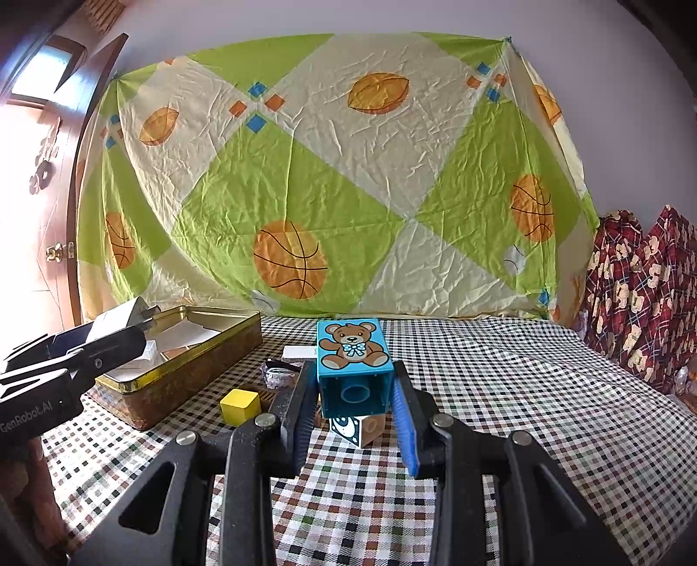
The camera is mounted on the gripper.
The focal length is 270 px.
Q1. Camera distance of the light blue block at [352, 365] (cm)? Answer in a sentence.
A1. From the lens, the light blue block at [352, 365] is about 10.6 centimetres away.

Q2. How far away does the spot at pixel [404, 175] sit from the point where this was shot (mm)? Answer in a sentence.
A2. The spot at pixel [404, 175] sits 486 millimetres from the camera.

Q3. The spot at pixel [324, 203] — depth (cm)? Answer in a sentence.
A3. The estimated depth of the spot at pixel [324, 203] from the camera is 49.8 centimetres.

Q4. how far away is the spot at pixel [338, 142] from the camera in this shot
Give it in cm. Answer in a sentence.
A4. Seen from the camera, the spot at pixel [338, 142] lies at a depth of 47.4 centimetres.

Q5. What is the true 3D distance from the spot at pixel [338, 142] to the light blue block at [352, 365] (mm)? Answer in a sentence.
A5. The segment joining the spot at pixel [338, 142] and the light blue block at [352, 365] has a length of 504 millimetres.

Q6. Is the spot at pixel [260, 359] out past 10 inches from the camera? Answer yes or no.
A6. yes

